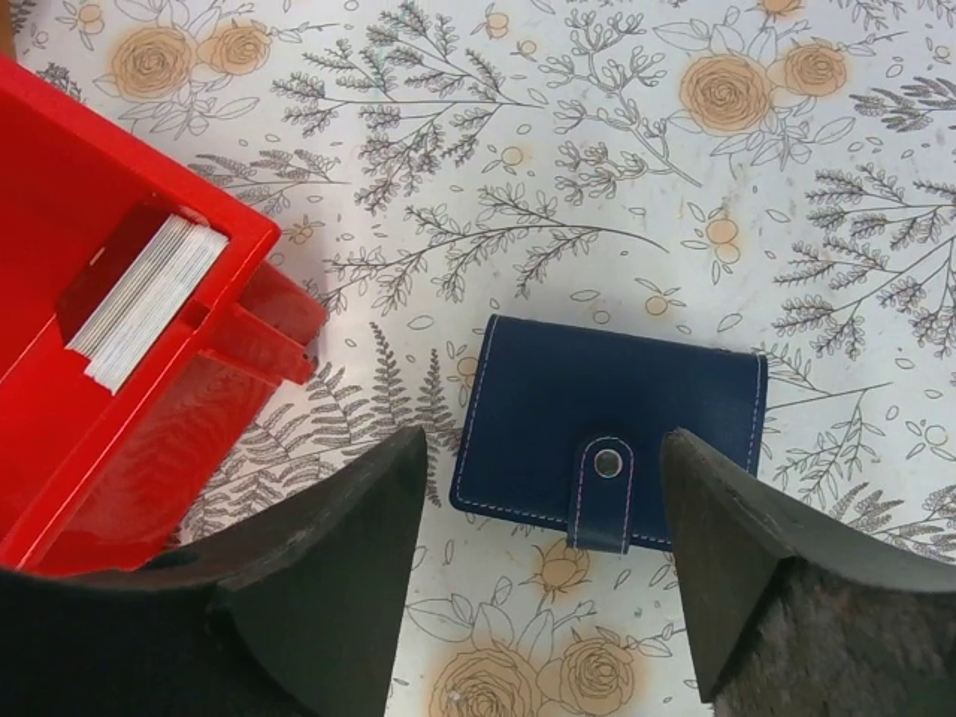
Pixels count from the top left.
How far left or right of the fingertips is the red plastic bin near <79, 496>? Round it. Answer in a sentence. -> To be in line with the red plastic bin near <79, 496>, the fingertips should slide 13 cm to the left.
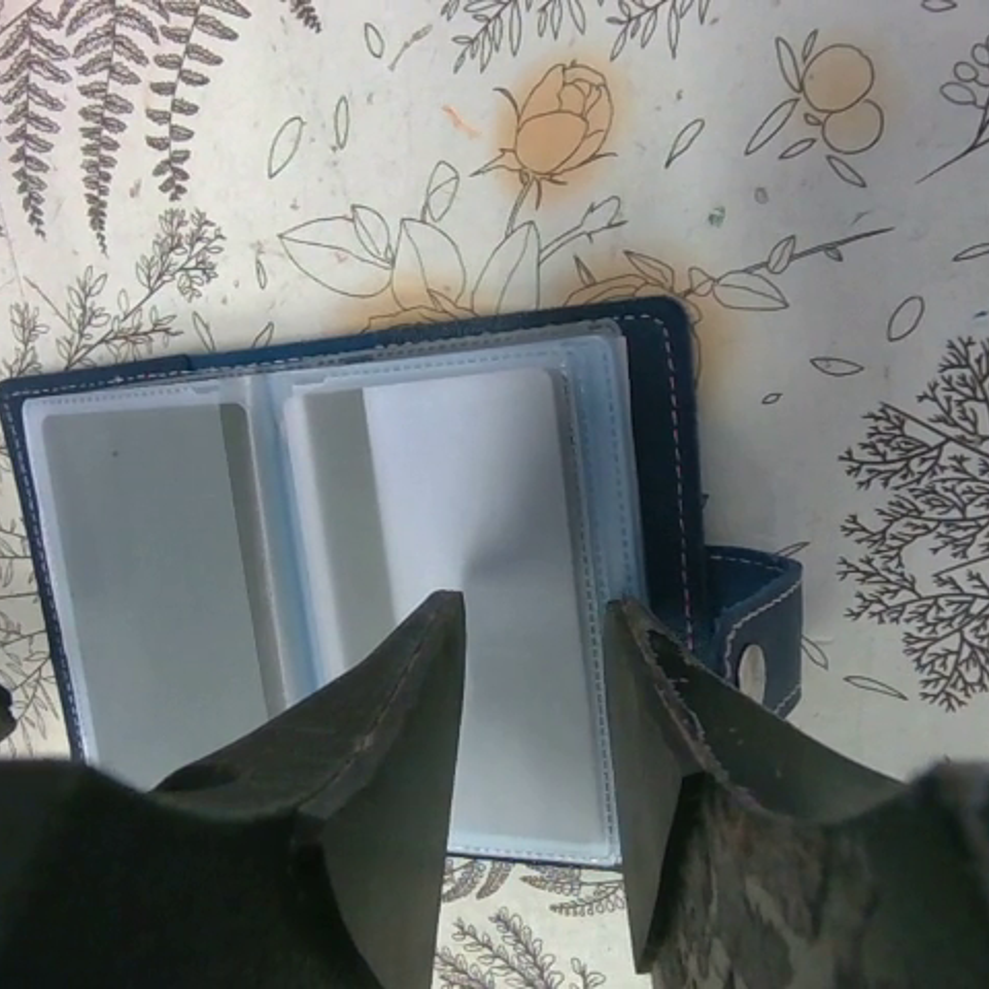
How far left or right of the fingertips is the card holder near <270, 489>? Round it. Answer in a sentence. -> To be in line with the card holder near <270, 489>, the fingertips should slide 5 cm to the left.
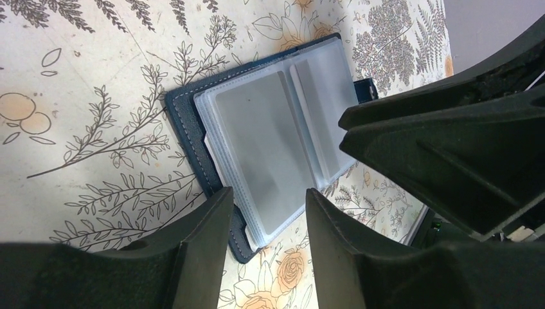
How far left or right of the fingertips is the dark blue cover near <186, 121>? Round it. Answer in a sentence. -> To be in line with the dark blue cover near <186, 121>, the fingertips should slide 4 cm to the left.
